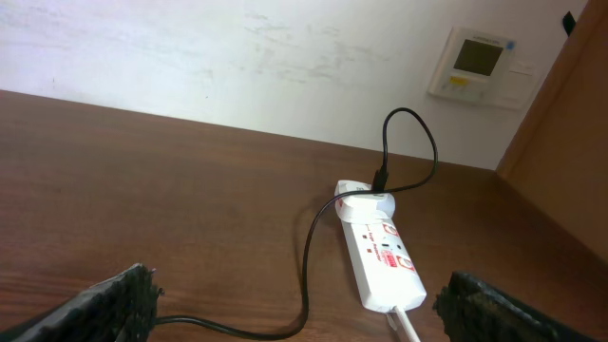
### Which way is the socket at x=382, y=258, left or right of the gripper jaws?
Looks like right.

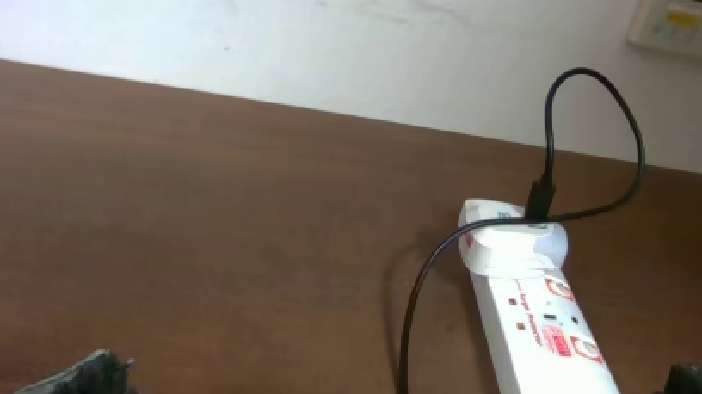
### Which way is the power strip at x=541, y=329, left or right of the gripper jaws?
Looks like right.

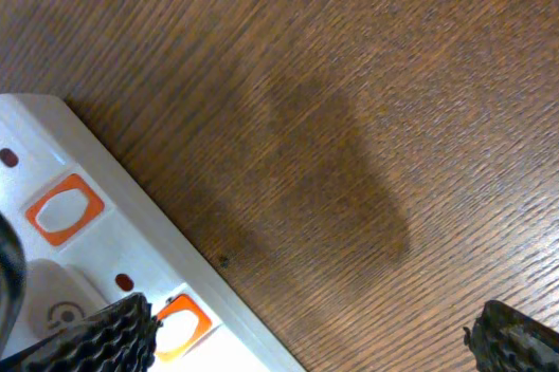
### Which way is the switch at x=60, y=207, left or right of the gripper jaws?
Looks like left.

